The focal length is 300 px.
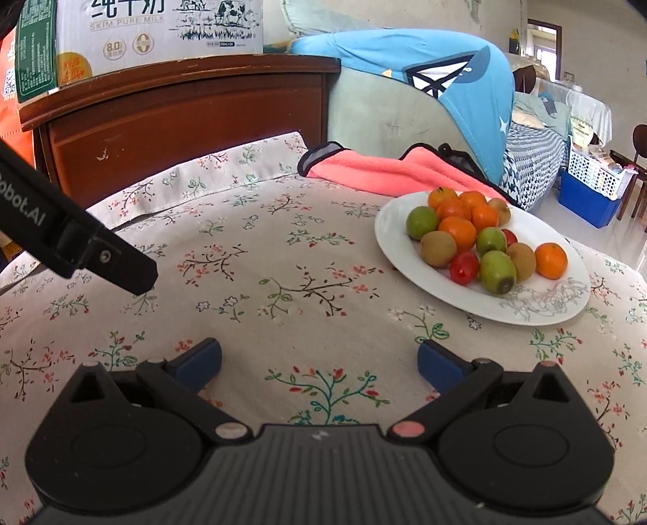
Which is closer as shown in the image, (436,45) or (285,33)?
(436,45)

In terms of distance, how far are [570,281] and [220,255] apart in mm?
290

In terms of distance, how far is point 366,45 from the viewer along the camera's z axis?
38.0cm

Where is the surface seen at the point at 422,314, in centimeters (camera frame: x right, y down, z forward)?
(6.3, 2.6, 17.5)

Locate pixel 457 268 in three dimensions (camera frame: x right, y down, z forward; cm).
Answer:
(9.4, -0.2, 19.1)

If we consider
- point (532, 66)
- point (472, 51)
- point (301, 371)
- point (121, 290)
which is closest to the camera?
point (301, 371)

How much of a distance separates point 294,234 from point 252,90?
27.0 centimetres

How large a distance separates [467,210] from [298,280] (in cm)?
16.0

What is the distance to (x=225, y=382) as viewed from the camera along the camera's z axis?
13.9 cm

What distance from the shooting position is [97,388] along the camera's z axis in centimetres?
6.6

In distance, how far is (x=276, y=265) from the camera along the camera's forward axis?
0.22 m

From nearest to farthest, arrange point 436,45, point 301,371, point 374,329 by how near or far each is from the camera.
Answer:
point 301,371, point 374,329, point 436,45

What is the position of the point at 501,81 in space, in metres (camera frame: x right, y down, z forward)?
(0.239, -0.250, 0.281)

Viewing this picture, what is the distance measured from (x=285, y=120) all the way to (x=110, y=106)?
27.5cm

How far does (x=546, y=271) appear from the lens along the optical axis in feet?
0.63

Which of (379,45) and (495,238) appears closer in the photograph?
(495,238)

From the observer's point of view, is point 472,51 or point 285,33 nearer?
point 472,51

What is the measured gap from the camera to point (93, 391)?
0.07 meters

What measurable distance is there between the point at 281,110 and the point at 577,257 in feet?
1.46

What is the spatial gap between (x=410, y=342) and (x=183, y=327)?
5.27 inches

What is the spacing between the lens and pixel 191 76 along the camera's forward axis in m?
0.29

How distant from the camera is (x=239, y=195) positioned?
1.110ft

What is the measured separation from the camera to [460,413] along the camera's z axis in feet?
0.20
